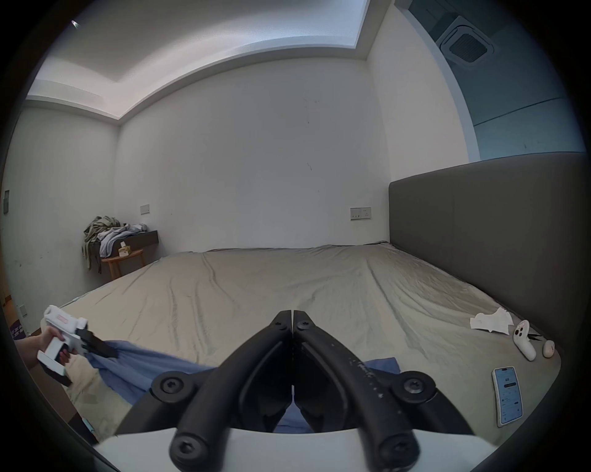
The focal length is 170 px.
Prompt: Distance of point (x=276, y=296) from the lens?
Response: 25.7 in.

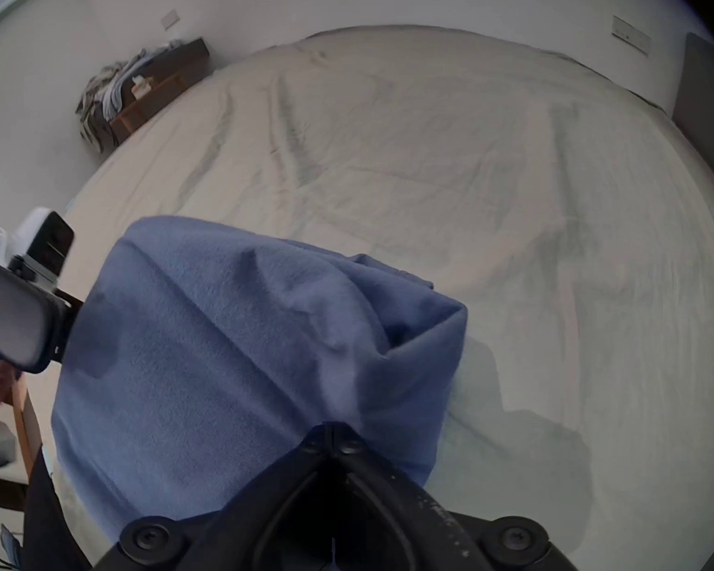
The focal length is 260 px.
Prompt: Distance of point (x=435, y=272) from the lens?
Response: 5.5 in.

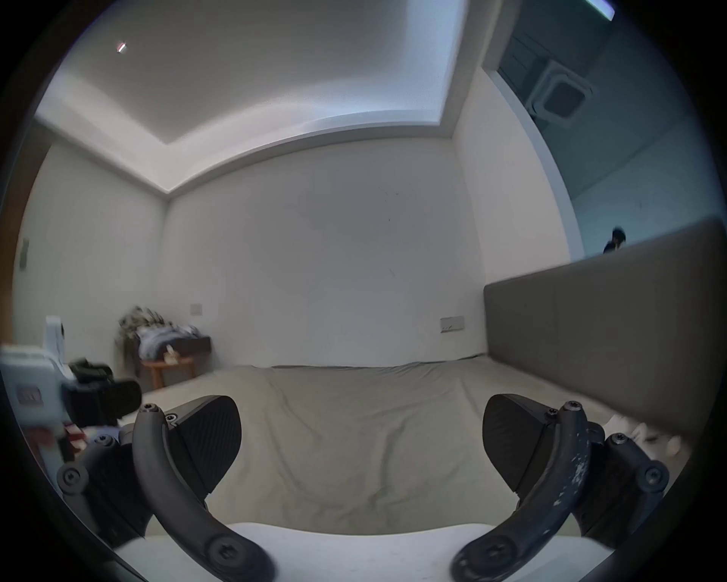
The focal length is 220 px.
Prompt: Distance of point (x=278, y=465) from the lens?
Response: 16.5 in.

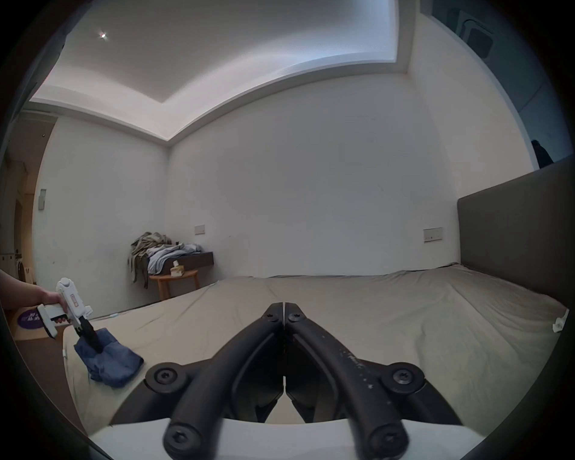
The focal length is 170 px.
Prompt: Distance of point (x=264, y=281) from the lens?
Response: 52.4 in.

